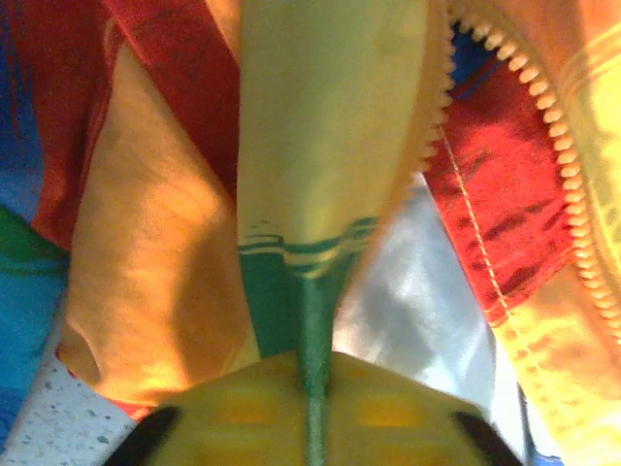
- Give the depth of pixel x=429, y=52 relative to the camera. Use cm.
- Depth: 7.5 cm.
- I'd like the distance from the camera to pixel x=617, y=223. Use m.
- Close to 0.096 m.
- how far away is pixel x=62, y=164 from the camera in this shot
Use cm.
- Roughly 9.4 cm.
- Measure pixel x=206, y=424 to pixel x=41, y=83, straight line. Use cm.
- The distance is about 8.6 cm.
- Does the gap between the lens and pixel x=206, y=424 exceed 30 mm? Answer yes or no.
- yes
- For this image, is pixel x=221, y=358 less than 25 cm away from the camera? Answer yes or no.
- yes
